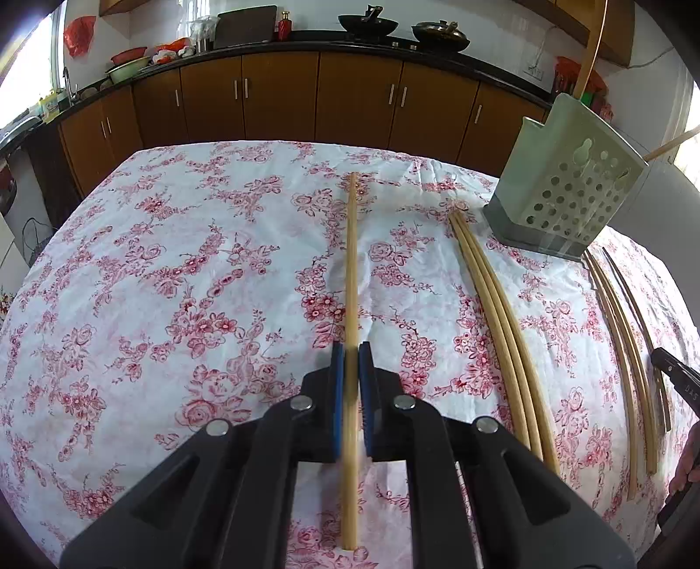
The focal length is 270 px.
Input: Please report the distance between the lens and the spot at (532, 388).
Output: 4.8in.
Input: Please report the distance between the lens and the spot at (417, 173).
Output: 10.2in.
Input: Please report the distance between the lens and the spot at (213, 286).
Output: 5.7in.
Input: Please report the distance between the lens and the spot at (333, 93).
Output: 40.0in.
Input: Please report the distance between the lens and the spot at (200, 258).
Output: 6.2in.
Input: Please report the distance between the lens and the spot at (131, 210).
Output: 7.3in.
